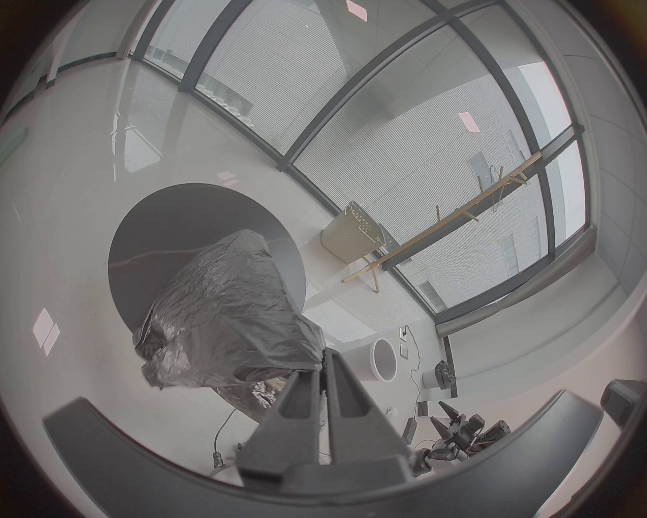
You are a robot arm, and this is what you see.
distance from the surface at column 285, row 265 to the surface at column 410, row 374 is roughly 1.54 meters
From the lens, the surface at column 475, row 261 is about 1.63 meters away.
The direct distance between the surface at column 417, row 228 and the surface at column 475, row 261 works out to 0.88 meters.
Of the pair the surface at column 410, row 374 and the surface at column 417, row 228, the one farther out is the surface at column 417, row 228.
